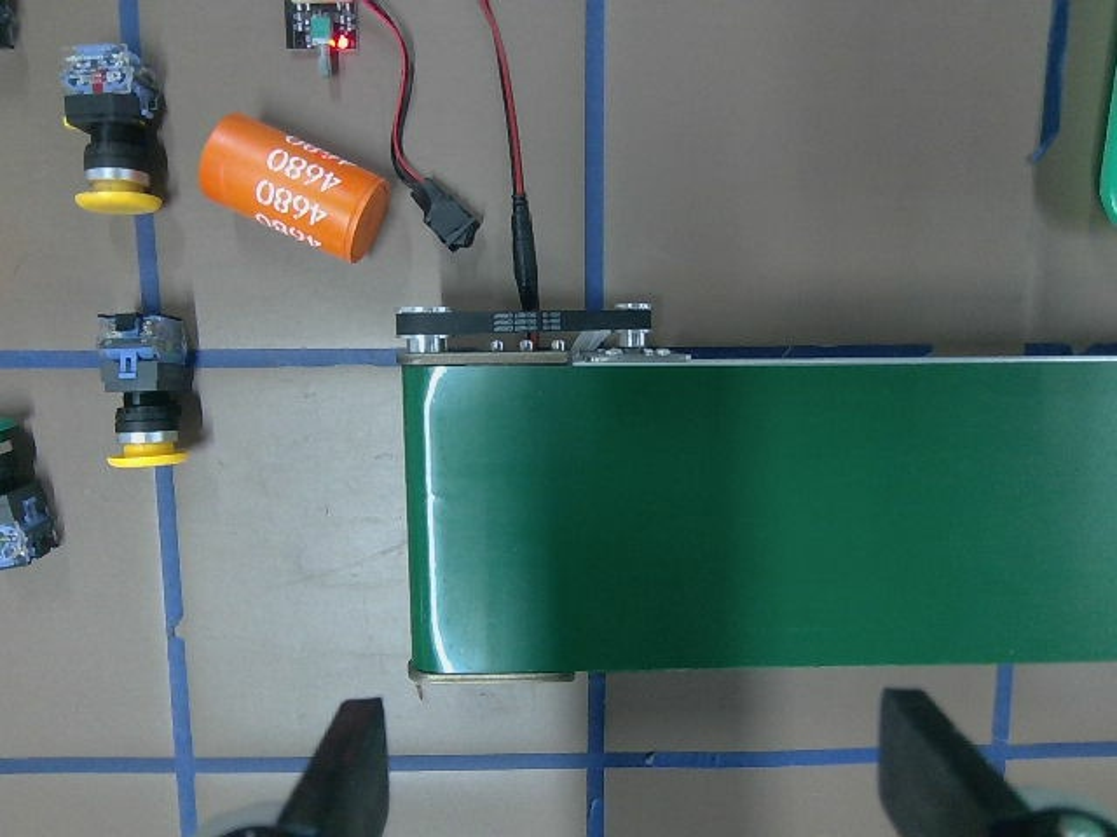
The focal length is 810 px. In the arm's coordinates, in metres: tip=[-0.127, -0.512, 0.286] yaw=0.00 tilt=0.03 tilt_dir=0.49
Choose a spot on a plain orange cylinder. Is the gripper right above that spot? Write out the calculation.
Plain orange cylinder: pixel (257, 170)
Spot straight below the gripper: (581, 497)
Offset right in the picture ≈ -0.150 m
Offset up in the picture ≈ 0.158 m
Picture right, in the arm's axes = (cos(yaw), sin(yaw)) = (cos(0.00), sin(0.00)) = (1.000, 0.000)
Picture up, in the arm's axes = (-sin(yaw), cos(yaw)) = (0.000, 1.000)
Move = offset right × picture right + offset up × picture up = -0.150 × (1.000, 0.000) + 0.158 × (0.000, 1.000) = (-0.150, 0.158) m
New position = tip + move = (-0.127, -0.512) + (-0.150, 0.158) = (-0.277, -0.354) m
Distance to move = √((-0.150)² + 0.158²) = 0.218 m
Lined up (within 0.02 m)? 0.218 ≥ 0.02, so no
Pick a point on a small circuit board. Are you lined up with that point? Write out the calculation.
Small circuit board: pixel (320, 30)
Spot straight below the gripper: (581, 497)
Offset right in the picture ≈ -0.125 m
Offset up in the picture ≈ 0.232 m
Picture right, in the arm's axes = (cos(yaw), sin(yaw)) = (cos(0.00), sin(0.00)) = (1.000, 0.000)
Picture up, in the arm's axes = (-sin(yaw), cos(yaw)) = (0.000, 1.000)
Move = offset right × picture right + offset up × picture up = -0.125 × (1.000, 0.000) + 0.232 × (0.000, 1.000) = (-0.125, 0.232) m
New position = tip + move = (-0.127, -0.512) + (-0.125, 0.232) = (-0.252, -0.280) m
Distance to move = √((-0.125)² + 0.232²) = 0.264 m
Lined up (within 0.02 m)? 0.264 ≥ 0.02, so no
